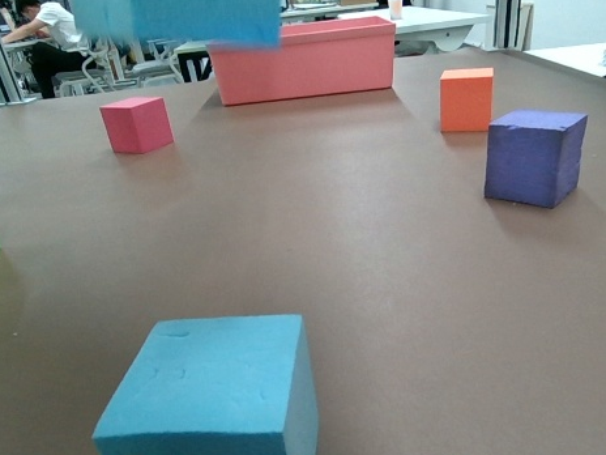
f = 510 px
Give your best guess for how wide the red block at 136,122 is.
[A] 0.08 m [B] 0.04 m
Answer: A
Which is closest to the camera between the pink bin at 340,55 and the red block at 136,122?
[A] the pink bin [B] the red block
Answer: B
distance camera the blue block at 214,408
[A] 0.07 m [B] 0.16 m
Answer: B
